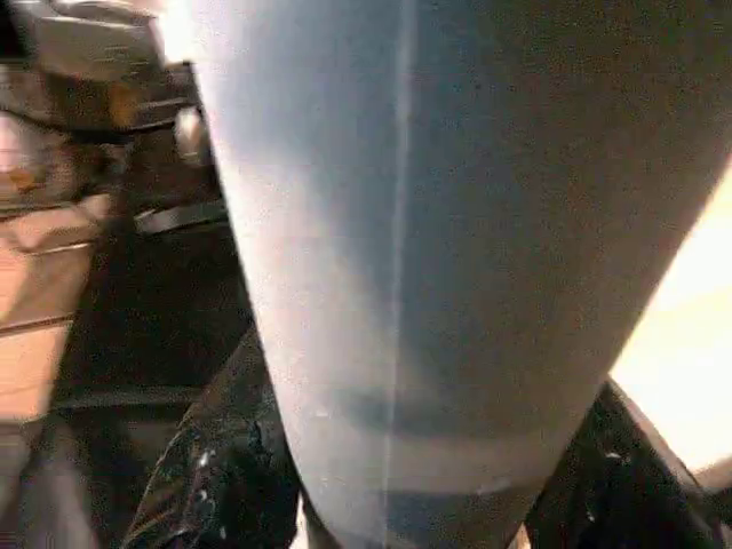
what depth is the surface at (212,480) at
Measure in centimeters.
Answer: 6.5
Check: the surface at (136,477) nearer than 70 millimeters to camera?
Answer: No
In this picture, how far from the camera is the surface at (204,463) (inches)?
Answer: 2.6
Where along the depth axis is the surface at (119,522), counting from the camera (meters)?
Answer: 0.156
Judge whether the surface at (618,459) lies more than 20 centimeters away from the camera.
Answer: No
